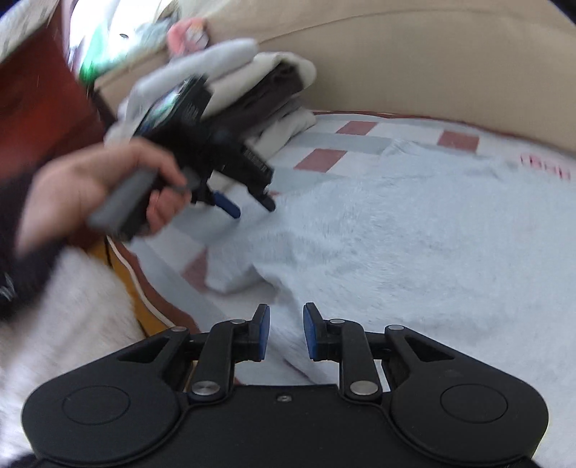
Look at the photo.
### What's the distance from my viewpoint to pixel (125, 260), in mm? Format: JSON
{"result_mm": 438}

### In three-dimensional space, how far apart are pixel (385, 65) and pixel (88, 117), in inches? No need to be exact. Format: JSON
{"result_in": 26}

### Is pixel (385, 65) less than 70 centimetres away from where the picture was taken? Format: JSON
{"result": true}

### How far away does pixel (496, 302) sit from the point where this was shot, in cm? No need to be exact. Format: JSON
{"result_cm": 16}

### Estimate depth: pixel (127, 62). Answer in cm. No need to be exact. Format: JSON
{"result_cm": 61}

